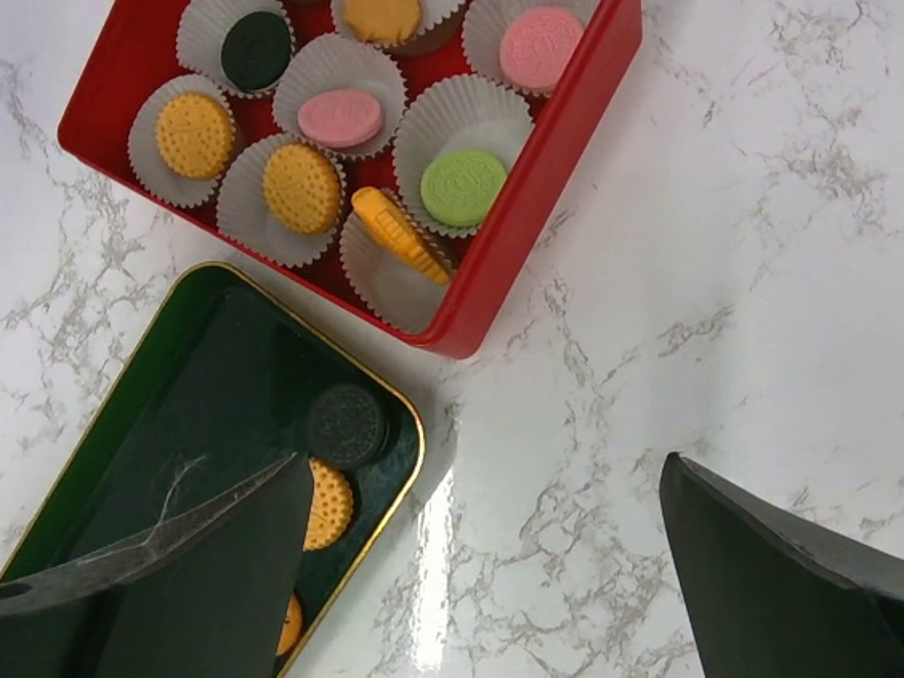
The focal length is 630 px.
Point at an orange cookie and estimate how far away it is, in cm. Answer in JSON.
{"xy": [330, 500], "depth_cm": 32.6}
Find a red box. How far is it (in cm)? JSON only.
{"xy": [132, 63], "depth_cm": 34.5}
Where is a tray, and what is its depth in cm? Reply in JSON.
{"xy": [225, 375], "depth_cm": 36.3}
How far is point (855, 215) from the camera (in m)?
0.28
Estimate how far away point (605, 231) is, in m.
0.31
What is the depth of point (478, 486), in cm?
32.2
